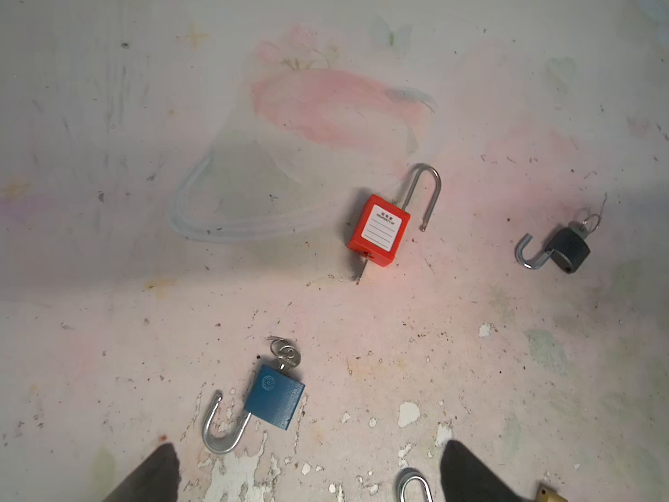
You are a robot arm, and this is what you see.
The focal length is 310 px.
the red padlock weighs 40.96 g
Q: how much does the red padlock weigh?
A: the red padlock weighs 40.96 g.
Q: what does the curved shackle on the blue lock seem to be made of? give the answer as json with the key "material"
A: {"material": "metal"}
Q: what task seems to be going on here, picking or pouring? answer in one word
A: picking
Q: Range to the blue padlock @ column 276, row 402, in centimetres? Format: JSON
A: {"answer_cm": 22.4}
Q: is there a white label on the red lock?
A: yes, there is
